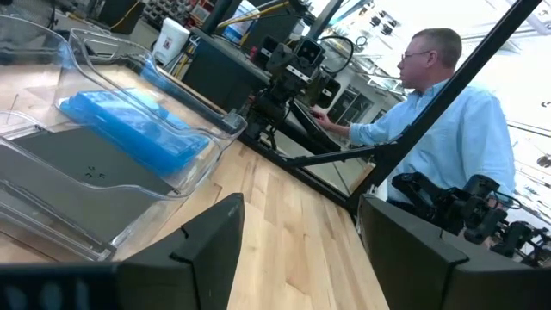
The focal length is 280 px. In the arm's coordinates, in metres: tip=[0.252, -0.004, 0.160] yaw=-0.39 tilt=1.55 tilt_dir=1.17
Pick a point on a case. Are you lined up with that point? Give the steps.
Case: pixel (115, 141)
Spot straight below the gripper: below the image
Gap right in the image ~ -0.137 m
Gap up in the image ~ 0.202 m
Image right, in the arm's axes = (cos(yaw), sin(yaw)) = (cos(-0.39), sin(-0.39)) = (0.925, -0.380)
Image up, in the arm's axes = (-sin(yaw), cos(yaw)) = (0.380, 0.925)
Move = gap right * image right + gap up * image up = -0.137 * (0.925, -0.380) + 0.202 * (0.380, 0.925) = (-0.050, 0.239) m
Target = tip + move = (0.252, -0.004) + (-0.050, 0.239) = (0.202, 0.235) m
Distance to move = sqrt((-0.050)**2 + 0.239**2) = 0.244 m
Lined up (within 0.02 m)? 0.244 >= 0.02, so no
